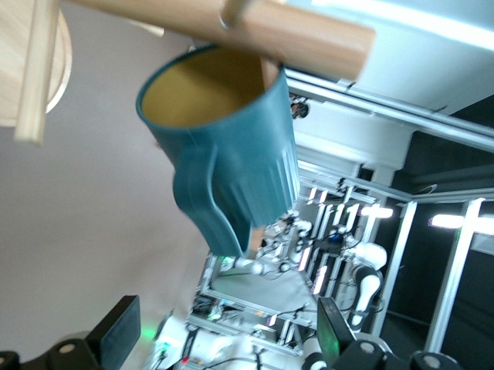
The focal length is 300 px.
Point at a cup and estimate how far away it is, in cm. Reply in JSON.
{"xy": [224, 130], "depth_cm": 14.5}
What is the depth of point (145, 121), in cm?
16.2
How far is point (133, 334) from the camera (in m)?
0.14
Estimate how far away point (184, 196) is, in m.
0.15
